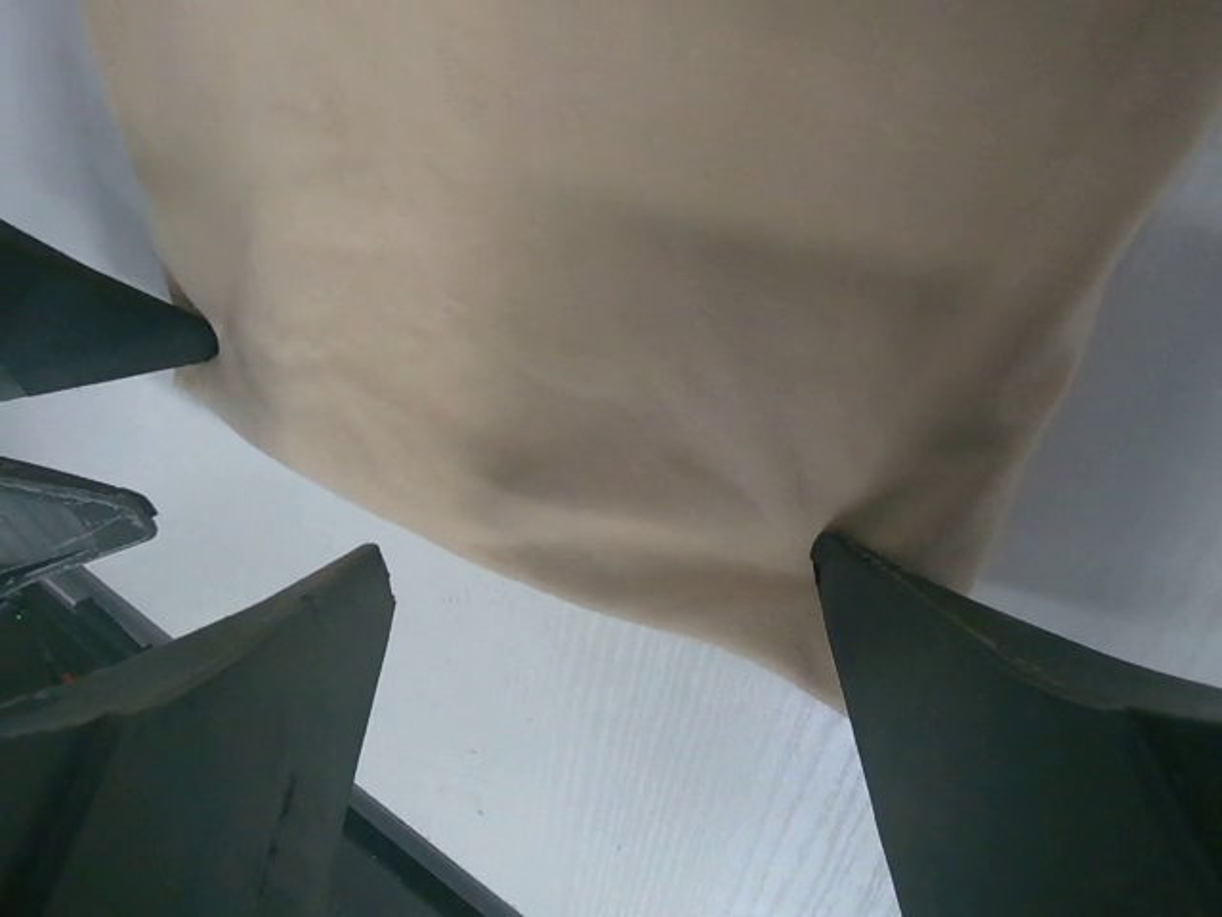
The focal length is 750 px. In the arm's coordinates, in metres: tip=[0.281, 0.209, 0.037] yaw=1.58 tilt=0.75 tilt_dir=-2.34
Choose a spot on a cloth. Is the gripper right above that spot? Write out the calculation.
Cloth: pixel (629, 268)
Where the gripper would land: (672, 508)
Offset right in the image: about -0.012 m
Offset up in the image: about 0.053 m
Image right, in the arm's axes = (cos(yaw), sin(yaw)) = (cos(1.58), sin(1.58)) = (-0.009, 1.000)
Image up, in the arm's axes = (-sin(yaw), cos(yaw)) = (-1.000, -0.009)
Move = offset right * image right + offset up * image up = -0.012 * (-0.009, 1.000) + 0.053 * (-1.000, -0.009) = (-0.053, -0.012) m
New position = tip + move = (0.281, 0.209) + (-0.053, -0.012) = (0.228, 0.197) m
Length of the move = sqrt((-0.053)^2 + (-0.012)^2) = 0.054 m
Lined up (within 0.02 m)? 0.054 >= 0.02, so no
